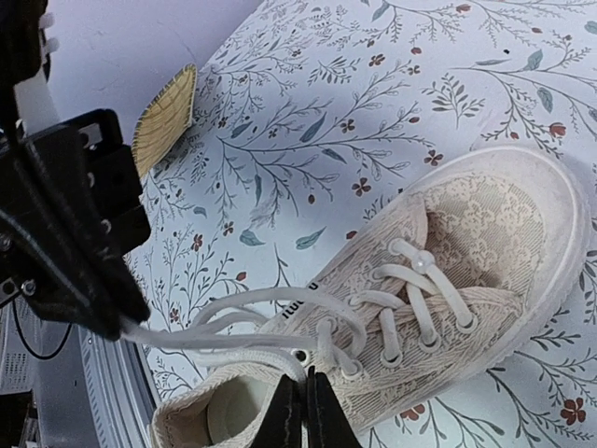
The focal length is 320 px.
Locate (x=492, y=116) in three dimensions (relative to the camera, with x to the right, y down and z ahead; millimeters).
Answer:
(129, -71, 178)

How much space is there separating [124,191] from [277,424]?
12.2 centimetres

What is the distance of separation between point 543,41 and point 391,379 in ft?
0.849

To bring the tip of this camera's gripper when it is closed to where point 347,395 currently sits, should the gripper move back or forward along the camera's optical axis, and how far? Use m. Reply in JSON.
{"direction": "forward", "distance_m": 0.018}

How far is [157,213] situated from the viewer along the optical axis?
0.394 meters

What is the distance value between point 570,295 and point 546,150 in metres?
0.087

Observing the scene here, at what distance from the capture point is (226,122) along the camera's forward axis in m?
0.376

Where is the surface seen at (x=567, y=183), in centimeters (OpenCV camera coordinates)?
(11.0, -1.6, 9.8)

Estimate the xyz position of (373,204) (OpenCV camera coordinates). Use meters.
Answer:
(0.049, -0.012, 0.209)

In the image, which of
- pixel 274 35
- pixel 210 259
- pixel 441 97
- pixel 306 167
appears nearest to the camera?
pixel 441 97

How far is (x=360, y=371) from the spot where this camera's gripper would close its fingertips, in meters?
0.030

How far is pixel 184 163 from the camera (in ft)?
1.311

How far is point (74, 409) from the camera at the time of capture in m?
0.358

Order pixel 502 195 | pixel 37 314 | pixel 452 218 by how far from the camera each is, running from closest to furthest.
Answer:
pixel 37 314
pixel 502 195
pixel 452 218

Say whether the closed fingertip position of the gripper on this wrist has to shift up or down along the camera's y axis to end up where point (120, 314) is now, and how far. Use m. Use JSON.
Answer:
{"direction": "up", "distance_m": 0.031}

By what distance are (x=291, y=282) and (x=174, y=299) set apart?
5.68 inches

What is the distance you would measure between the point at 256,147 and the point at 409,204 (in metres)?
0.209

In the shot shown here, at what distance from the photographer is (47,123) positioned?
105mm

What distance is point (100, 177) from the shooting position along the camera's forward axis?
0.124 m

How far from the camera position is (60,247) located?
0.213ft

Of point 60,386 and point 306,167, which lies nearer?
point 306,167

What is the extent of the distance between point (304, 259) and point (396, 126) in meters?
0.120

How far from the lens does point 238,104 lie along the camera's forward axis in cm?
37.9

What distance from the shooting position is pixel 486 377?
0.420ft

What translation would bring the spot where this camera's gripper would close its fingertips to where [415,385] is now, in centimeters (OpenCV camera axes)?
(4.2, 0.9, 1.1)

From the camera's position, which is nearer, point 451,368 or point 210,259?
point 451,368

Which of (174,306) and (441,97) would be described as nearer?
(441,97)
